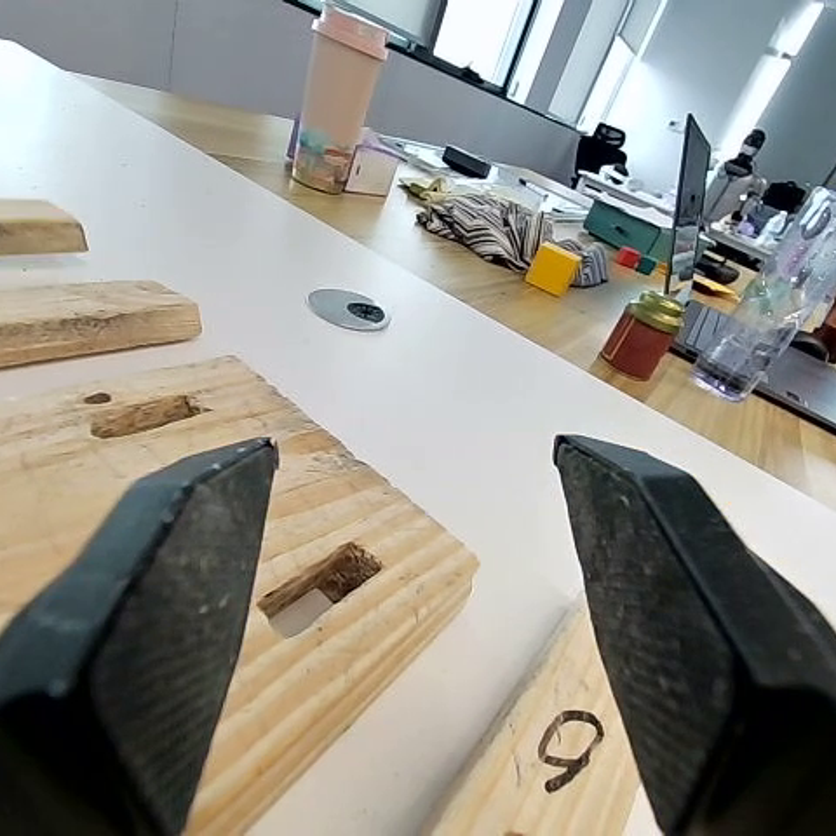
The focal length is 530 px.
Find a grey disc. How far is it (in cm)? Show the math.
Location: (345, 309)
Edges: (309, 296), (390, 323)
Size in pixels = sqrt((390 - 309)**2 + (323 - 296)**2) = 85 px
True size ~ 6.0 cm
Distance = focal length * true size / size in pixels = 530 * 6.0 / 85 = 37.4 cm
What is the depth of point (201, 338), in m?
0.285
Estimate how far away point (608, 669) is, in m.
0.080
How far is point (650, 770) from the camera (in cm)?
6.8
